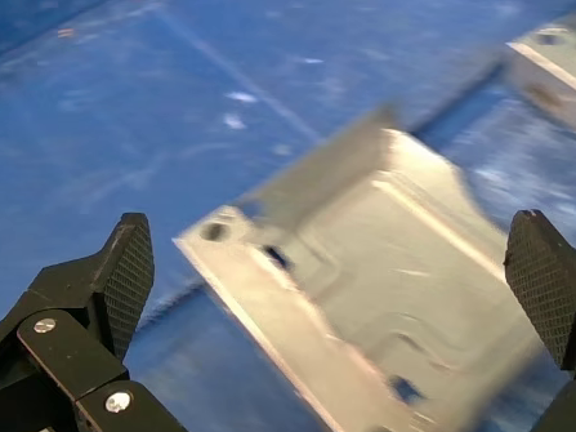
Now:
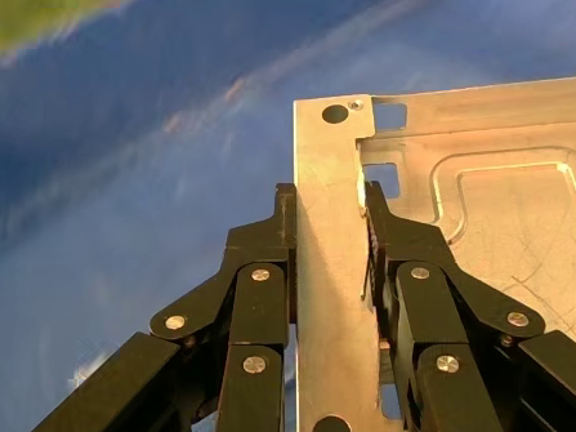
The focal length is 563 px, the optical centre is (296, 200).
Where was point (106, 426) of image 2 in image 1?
on the gripper
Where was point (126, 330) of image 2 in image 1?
out of view
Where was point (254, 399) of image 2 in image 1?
on the gripper
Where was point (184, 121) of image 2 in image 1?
[80, 29]
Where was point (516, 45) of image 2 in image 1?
out of view
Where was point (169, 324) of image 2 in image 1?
on the gripper
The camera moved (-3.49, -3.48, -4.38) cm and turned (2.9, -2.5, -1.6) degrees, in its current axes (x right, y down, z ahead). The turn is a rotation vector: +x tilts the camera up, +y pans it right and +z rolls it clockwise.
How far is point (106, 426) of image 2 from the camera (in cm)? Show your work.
Match in image 1: it moves with the camera, so can't triangulate
Depth: about 8.3 cm
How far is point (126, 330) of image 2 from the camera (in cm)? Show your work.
Match in image 1: out of view, so can't triangulate
Depth: about 28.8 cm
